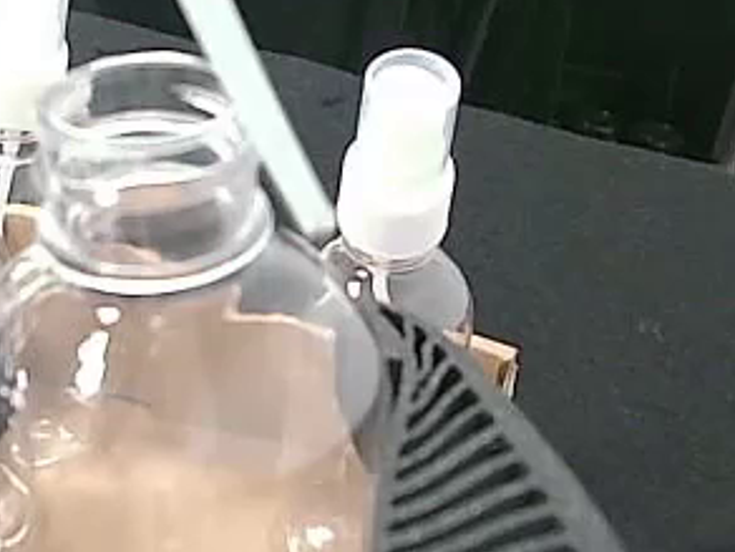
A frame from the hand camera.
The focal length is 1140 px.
1. Can you estimate how far the point at (640, 202) is from the point at (484, 276)?
A) 7.2cm
B) 4.5cm
A)
2. Need the farther of the point at (655, 412) and the point at (207, 442) from the camera.
A) the point at (655, 412)
B) the point at (207, 442)
A)
3. How far does the camera sit from the point at (451, 102)?
A) 20.9cm
B) 55.4cm
C) 90.2cm
D) 34.0cm
A)
4. How far from the camera would you say the point at (680, 180) is?
A) 82.6cm
B) 42.5cm
B)
5. What's the range from the camera to the point at (484, 276)?
A) 25.6cm
B) 17.4cm
C) 37.8cm
C)
6. In this picture, how far from the camera is the point at (640, 202)?
A) 80.1cm
B) 41.3cm
B)
